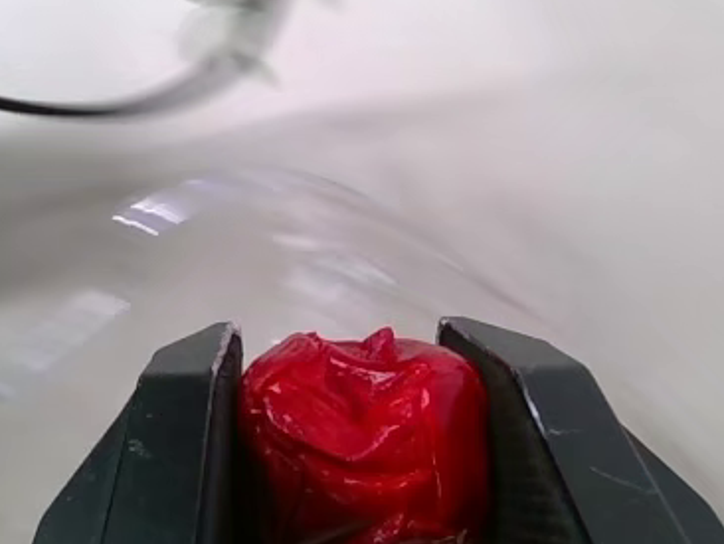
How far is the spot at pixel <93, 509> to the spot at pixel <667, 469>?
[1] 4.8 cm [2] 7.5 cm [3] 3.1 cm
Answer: 1
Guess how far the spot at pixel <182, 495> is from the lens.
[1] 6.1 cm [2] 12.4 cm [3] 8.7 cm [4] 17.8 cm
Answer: 1
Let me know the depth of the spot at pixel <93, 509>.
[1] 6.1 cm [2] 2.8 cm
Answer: 1
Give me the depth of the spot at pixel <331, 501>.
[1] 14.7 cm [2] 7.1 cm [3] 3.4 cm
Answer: 2
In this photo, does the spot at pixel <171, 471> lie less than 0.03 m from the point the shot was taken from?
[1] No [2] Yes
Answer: 1
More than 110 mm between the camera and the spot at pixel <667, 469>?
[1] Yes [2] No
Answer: 2
